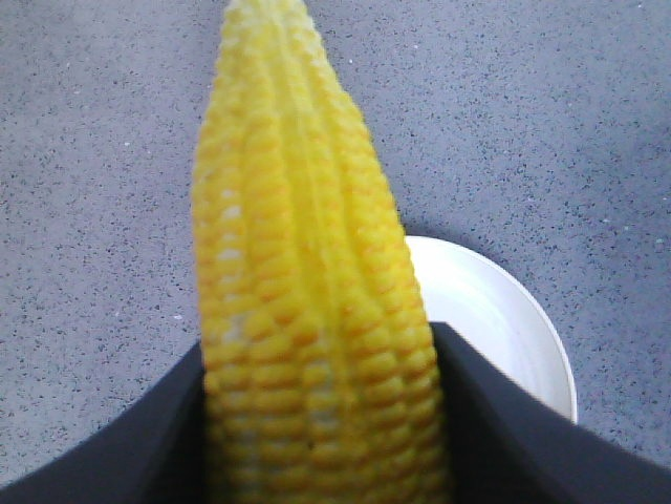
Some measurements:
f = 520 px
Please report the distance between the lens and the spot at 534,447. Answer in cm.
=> About 7.0 centimetres from the camera.
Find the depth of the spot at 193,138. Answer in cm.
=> Looks like 39.3 centimetres.
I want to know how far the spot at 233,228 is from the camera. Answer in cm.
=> 8.9 centimetres from the camera.
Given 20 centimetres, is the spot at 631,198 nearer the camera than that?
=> no
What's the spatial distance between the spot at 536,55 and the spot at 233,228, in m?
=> Just about 0.397 metres.
